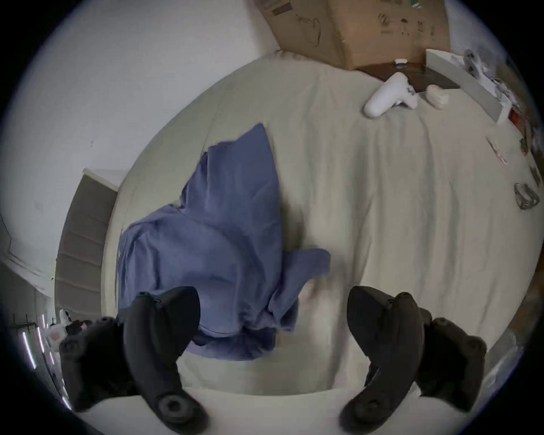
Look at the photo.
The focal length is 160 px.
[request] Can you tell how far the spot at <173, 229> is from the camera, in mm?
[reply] 258 mm
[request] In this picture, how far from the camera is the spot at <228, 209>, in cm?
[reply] 21.9 cm
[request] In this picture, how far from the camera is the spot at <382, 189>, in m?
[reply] 0.155 m
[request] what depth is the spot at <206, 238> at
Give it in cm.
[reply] 23.1 cm
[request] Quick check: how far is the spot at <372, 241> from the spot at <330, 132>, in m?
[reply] 0.169 m
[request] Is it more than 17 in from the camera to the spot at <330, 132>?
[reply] no
